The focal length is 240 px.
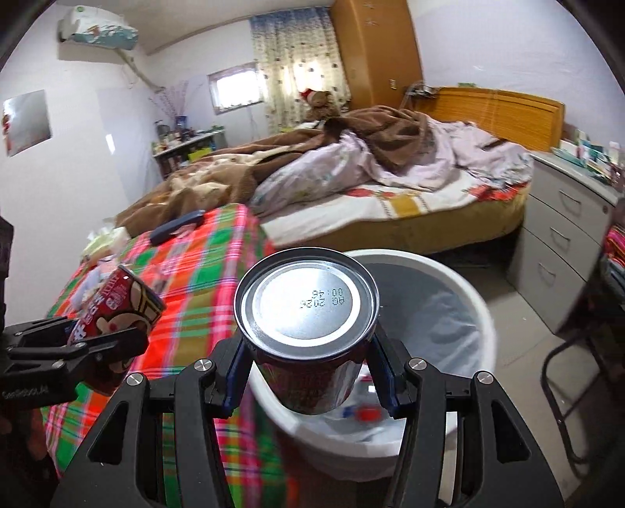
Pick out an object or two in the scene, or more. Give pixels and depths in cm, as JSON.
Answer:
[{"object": "white trash bin", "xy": [468, 297], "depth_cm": 21.0}, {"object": "bed", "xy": [391, 195], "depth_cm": 72.9}]

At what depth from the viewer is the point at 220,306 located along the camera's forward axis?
0.28 metres

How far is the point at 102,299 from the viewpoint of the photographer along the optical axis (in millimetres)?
110

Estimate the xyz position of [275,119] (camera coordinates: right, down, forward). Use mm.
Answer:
(-341, -1546, 2334)

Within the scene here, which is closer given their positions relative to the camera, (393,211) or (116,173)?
(393,211)

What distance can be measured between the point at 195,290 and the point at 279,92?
2629mm

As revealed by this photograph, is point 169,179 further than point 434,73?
No

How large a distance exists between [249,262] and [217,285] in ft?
0.28

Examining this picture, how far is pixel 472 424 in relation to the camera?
48 mm

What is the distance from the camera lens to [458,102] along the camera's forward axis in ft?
3.79

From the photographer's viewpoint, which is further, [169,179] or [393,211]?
[169,179]

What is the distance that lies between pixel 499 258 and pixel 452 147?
580mm

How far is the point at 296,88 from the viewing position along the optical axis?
217.0 centimetres

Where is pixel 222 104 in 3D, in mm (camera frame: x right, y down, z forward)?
(-958, -1774, 2240)

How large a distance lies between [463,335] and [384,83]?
2152 mm

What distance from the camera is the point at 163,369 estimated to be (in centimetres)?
20.8

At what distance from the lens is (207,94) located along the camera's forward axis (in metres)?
2.11

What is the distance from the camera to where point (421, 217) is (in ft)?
2.11
